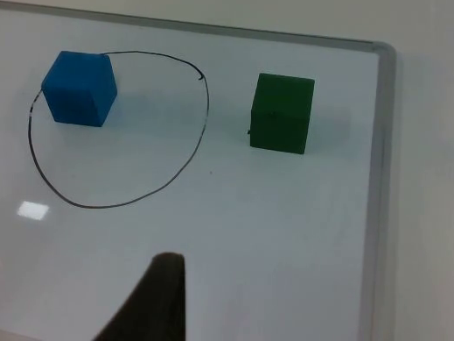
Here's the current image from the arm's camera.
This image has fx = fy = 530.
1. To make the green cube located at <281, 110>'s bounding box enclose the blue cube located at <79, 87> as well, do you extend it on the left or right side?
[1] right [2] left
2
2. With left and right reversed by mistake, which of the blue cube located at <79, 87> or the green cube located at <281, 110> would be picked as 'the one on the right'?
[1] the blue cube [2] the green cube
1
